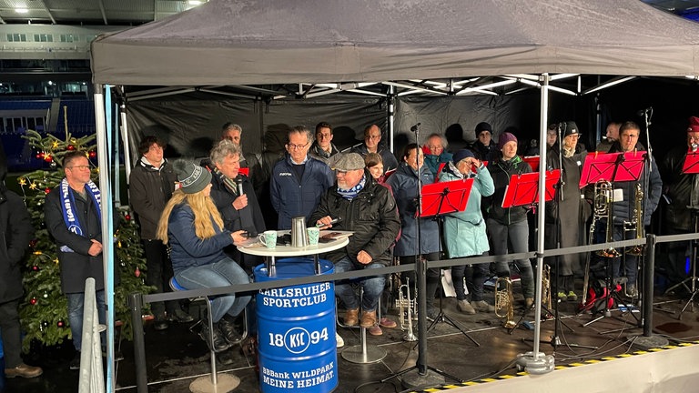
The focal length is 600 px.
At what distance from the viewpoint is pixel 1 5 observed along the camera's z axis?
1861 centimetres

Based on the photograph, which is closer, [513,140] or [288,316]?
[288,316]

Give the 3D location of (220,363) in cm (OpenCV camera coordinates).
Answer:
(-106, 138, 496)

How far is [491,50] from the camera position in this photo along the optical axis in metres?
3.98

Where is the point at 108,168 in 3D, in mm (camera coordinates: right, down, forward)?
(-1649, -190, 4117)

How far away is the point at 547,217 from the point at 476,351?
2026 millimetres

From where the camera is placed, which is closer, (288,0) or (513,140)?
(288,0)

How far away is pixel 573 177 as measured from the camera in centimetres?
626

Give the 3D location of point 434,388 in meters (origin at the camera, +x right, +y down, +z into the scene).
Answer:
(0.62, 1.41, 4.40)

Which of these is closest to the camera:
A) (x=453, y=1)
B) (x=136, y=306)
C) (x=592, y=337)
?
(x=136, y=306)

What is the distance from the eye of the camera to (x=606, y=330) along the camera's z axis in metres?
5.58

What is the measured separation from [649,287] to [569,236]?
1.26 m

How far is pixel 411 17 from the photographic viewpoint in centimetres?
428

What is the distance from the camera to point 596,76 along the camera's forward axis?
8562 millimetres

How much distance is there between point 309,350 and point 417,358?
1145 millimetres

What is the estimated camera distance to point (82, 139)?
5.64 metres

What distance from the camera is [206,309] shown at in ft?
15.4

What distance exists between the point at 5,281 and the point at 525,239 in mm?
4612

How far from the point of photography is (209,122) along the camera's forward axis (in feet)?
25.6

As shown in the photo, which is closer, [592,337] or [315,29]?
[315,29]

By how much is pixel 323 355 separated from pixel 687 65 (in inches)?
137

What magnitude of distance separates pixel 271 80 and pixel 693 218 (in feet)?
16.8

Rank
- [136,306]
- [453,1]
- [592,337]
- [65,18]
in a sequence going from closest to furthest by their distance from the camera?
[136,306]
[453,1]
[592,337]
[65,18]
